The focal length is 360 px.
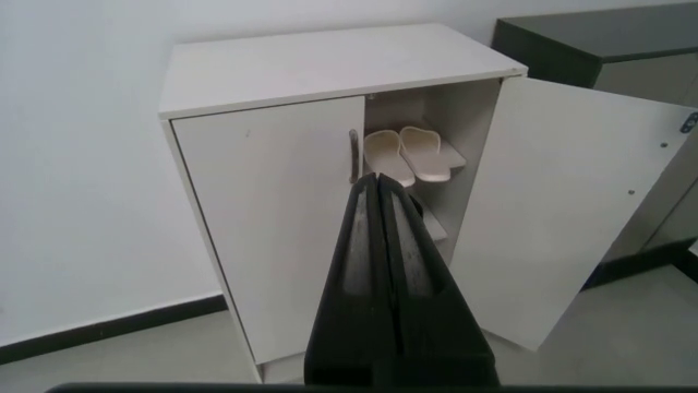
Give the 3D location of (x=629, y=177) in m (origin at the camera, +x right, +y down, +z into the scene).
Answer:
(0.368, -0.032, 0.463)

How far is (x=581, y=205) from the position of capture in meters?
0.513

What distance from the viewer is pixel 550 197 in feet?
1.737

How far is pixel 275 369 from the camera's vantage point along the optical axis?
808mm

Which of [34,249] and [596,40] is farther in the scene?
[34,249]

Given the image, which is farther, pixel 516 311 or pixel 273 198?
pixel 516 311

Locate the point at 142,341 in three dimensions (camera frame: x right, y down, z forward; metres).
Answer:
(-0.501, 0.338, 0.860)

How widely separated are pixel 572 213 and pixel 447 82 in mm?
286

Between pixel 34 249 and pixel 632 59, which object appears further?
pixel 34 249

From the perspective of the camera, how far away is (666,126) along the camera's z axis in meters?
0.412

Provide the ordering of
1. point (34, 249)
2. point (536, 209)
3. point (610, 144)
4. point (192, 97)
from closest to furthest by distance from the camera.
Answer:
point (192, 97) → point (610, 144) → point (536, 209) → point (34, 249)

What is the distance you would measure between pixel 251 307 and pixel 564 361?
30.65 inches

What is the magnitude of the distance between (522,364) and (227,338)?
0.722 meters

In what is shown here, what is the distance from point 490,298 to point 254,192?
0.527 metres

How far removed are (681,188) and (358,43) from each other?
838mm

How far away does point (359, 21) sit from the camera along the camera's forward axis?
0.591 metres

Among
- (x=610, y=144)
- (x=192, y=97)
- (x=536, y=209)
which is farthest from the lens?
(x=536, y=209)

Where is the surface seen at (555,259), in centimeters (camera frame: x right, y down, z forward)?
(34.3, 9.5, 58.8)

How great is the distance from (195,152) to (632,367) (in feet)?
3.553

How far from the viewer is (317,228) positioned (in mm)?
516

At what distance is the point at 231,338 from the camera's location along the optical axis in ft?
2.849

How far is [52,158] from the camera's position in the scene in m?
0.582

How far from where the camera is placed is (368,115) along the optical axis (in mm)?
702
